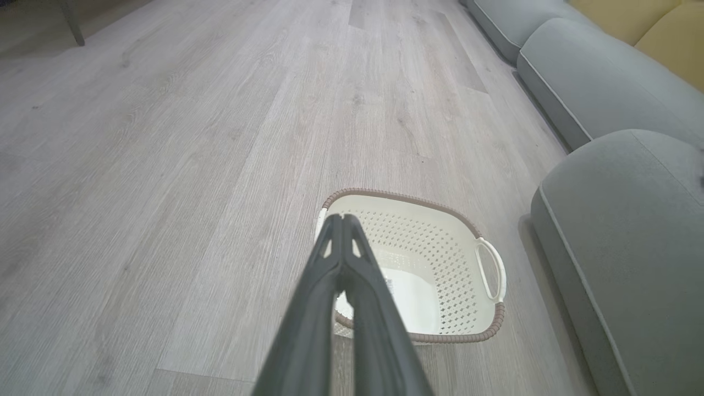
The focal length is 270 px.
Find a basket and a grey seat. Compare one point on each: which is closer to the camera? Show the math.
Basket: at (426, 242), depth ~ 57.0 cm
Grey seat: at (617, 208), depth ~ 50.4 cm
Compare the depths: 50.4 < 57.0
Closer: grey seat
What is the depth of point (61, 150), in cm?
56.1
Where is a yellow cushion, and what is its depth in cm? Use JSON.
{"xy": [624, 17], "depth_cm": 154.3}
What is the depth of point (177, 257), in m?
0.490
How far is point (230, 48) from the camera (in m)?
0.983
